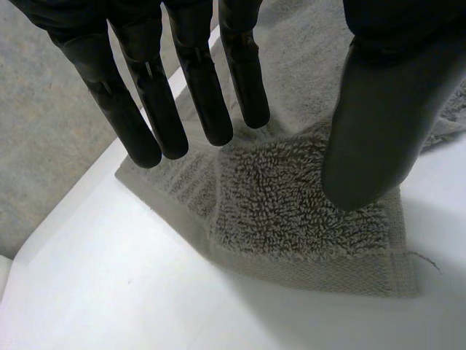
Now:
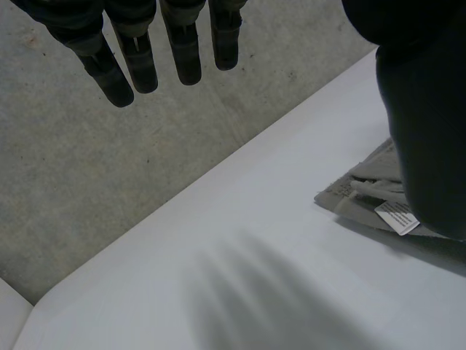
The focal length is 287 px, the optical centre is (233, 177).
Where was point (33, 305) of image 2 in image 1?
[11, 259]
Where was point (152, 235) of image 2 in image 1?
[113, 163]
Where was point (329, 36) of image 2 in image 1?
out of view
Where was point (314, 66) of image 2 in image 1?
out of view
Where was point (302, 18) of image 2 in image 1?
out of view
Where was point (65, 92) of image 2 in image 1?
out of view
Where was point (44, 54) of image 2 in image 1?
out of view
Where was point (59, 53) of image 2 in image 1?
out of view
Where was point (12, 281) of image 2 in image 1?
out of view
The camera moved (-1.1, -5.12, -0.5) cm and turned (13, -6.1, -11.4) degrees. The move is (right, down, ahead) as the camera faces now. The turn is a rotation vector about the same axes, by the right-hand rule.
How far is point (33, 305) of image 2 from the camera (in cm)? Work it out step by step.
In image 1: (11, 259)
Lens distortion: small
Corrected for the turn = (11, 259) rotated by (-13, 6.1, 11.4) degrees = (25, 281)
Parallax in y = 281 − 305 = -24 px
Pixels from centre = 281 − 177 = 104 px
Depth = (focal length × move down − pixels from centre × move ahead) / parallax = (287 × (-5.12) − 104 × (-0.5)) / (-24) = (-1469.44 − (-52)) / (-24) = -1417.44 / (-24) = 59.1 cm
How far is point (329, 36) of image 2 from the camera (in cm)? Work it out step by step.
In image 1: out of view, so can't triangulate
Depth by eye ≈ 76.4 cm
